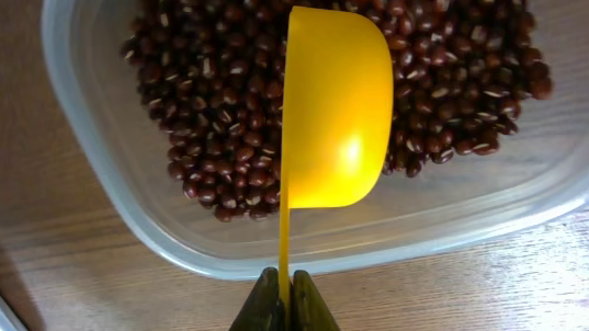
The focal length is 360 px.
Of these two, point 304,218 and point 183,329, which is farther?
point 183,329

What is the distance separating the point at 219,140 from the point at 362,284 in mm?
127

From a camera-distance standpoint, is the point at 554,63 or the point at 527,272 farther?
the point at 527,272

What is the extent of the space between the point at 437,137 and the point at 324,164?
2.10 inches

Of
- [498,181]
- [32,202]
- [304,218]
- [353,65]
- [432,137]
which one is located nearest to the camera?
[353,65]

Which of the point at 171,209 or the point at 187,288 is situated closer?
the point at 171,209

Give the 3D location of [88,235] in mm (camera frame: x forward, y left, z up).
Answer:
(228, 133, -45)

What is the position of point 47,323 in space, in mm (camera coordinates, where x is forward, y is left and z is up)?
(267, 187, -120)

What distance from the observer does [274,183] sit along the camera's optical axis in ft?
0.441

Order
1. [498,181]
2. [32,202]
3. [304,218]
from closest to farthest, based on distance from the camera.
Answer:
[498,181]
[304,218]
[32,202]

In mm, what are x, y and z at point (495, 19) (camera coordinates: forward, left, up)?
(119, -68, 49)

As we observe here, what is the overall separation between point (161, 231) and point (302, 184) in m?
0.058

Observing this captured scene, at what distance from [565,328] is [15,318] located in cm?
36.2

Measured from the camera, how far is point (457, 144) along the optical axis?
0.129 m

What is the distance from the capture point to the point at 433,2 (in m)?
0.120

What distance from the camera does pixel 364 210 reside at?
190mm

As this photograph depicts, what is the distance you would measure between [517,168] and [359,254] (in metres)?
0.104

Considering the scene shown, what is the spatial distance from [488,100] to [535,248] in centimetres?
10.3

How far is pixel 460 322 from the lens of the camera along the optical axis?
206 mm

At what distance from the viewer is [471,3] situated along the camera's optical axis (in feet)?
0.393

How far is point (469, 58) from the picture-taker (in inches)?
4.81

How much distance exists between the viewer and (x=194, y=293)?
231 millimetres

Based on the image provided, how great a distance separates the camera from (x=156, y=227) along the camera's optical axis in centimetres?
12.6
